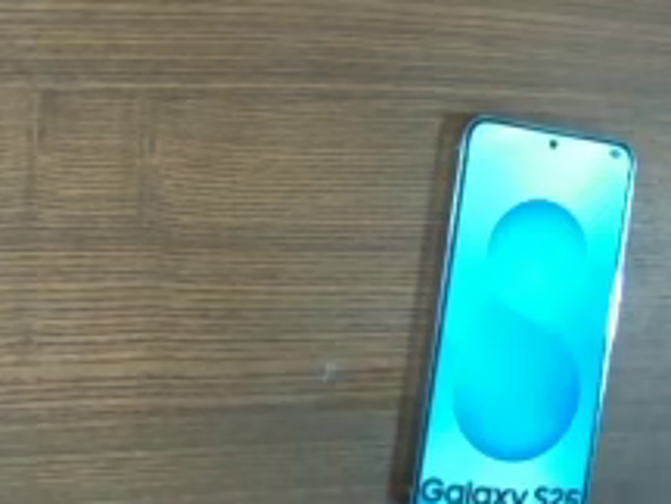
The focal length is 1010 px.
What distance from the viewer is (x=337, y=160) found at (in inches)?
13.88

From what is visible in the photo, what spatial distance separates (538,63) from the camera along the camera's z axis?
1.241 feet

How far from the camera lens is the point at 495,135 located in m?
0.365

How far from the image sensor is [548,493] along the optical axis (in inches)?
14.98

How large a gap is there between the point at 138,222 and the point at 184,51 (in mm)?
59

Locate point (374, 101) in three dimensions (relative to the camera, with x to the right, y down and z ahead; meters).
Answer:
(0.013, -0.053, 0.356)

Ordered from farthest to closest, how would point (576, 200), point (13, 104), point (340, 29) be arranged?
point (576, 200)
point (340, 29)
point (13, 104)

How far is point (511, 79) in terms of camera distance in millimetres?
374

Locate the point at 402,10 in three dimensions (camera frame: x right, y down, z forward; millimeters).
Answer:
(23, -86, 357)

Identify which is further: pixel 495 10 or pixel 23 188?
pixel 495 10

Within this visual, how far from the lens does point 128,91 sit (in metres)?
0.325

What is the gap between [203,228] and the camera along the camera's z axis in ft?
1.106

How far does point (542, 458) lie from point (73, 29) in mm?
225

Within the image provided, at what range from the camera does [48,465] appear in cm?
32.4

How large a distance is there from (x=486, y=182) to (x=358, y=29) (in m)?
0.071

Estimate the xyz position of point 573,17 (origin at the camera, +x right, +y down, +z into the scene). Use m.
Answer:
(0.088, -0.088, 0.382)

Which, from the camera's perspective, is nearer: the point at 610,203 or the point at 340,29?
the point at 340,29

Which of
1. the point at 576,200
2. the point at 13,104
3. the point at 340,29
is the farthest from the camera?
the point at 576,200

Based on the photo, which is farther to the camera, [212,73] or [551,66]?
[551,66]

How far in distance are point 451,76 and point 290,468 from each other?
0.150m

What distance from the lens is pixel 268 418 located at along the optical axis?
35.0 centimetres

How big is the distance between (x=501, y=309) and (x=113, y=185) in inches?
5.74

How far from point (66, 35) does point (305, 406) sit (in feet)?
0.491
